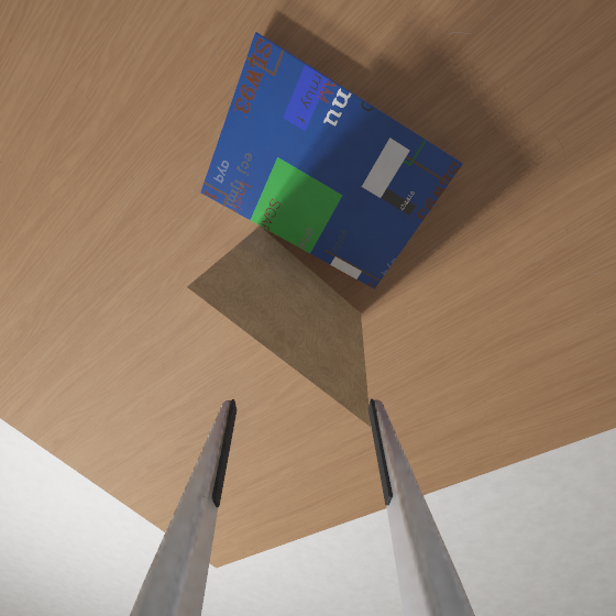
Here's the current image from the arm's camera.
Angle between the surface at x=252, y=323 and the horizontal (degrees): 90
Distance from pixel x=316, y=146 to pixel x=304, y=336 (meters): 0.18
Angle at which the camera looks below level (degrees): 63
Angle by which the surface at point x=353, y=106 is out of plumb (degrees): 90
